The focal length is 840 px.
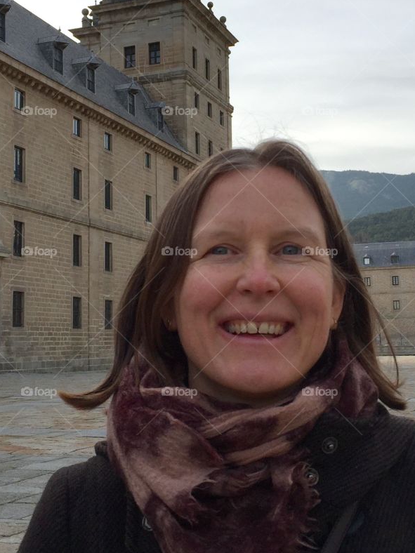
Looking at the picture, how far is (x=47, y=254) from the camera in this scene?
3319 cm

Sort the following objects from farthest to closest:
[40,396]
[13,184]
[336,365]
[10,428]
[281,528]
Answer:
[13,184]
[40,396]
[10,428]
[336,365]
[281,528]

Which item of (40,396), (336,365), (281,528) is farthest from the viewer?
(40,396)

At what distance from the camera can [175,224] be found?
5.87 ft

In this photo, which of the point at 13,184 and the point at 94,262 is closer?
the point at 13,184

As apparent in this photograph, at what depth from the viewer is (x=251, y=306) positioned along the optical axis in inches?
65.0

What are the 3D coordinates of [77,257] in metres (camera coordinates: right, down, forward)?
(-5.59, -0.80, 35.78)

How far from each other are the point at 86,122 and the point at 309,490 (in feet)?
118

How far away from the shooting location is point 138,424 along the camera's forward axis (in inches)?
64.0

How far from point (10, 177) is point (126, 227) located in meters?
9.87

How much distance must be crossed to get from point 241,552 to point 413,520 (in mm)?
318

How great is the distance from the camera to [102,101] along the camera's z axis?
39.0 meters

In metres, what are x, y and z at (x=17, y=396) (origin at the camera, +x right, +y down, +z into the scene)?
(-4.41, 2.77, 19.44)

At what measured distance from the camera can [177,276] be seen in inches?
69.5

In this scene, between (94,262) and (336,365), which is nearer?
(336,365)

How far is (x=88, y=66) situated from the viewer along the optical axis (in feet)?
125

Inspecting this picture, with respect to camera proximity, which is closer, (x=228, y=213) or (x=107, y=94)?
(x=228, y=213)

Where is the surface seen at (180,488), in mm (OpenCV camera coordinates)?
(-47, 367, 1487)

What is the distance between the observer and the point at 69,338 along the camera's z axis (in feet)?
114

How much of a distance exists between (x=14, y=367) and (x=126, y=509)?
29919mm

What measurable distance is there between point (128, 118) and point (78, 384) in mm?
20864

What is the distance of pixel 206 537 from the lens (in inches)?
59.9

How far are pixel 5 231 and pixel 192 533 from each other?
29851 millimetres
